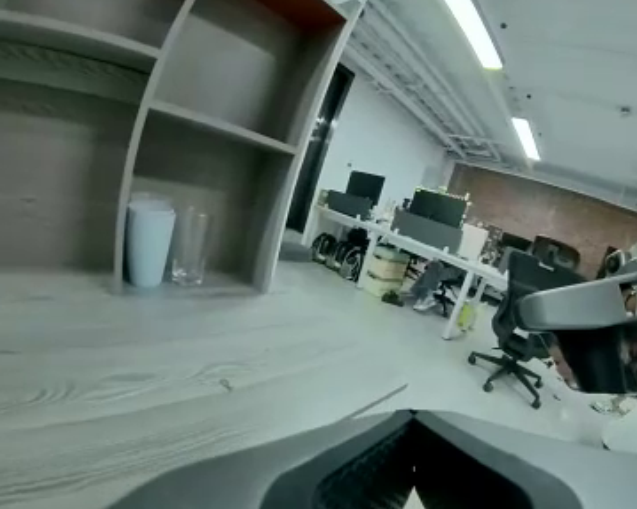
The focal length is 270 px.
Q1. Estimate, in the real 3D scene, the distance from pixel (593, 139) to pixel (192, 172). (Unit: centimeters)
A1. 418.6 cm

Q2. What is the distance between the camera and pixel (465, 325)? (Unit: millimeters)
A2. 2505 mm

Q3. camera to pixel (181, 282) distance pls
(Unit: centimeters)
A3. 49.9 cm

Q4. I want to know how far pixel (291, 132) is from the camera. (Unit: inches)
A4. 20.3 in

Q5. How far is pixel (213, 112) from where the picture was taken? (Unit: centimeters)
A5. 49.3 cm

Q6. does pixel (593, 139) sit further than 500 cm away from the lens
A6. no

